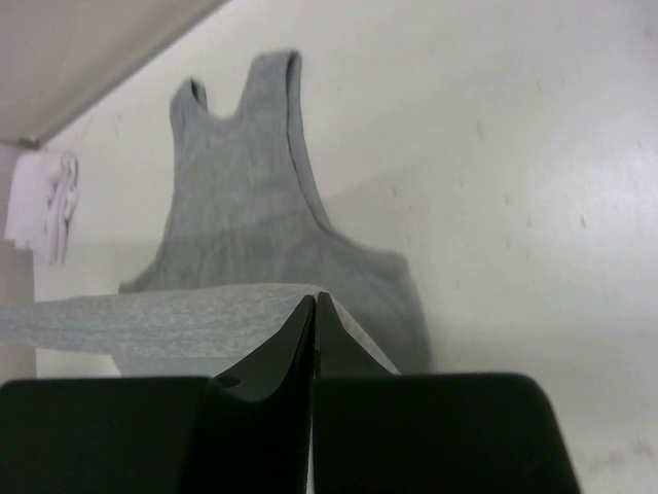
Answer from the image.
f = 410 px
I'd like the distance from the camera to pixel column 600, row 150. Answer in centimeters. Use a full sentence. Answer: The estimated depth of pixel column 600, row 150 from the camera is 24.8 centimeters.
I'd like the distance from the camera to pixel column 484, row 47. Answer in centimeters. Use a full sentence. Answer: The estimated depth of pixel column 484, row 47 from the camera is 29.0 centimeters.
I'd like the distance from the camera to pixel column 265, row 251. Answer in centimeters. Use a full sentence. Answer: The estimated depth of pixel column 265, row 251 from the camera is 39.7 centimeters.
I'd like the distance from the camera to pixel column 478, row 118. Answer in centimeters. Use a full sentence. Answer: The estimated depth of pixel column 478, row 118 from the camera is 29.0 centimeters.
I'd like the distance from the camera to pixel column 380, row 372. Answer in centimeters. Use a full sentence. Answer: The estimated depth of pixel column 380, row 372 from the camera is 8.0 centimeters.
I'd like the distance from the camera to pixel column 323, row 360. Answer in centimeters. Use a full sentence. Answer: The estimated depth of pixel column 323, row 360 from the camera is 8.6 centimeters.
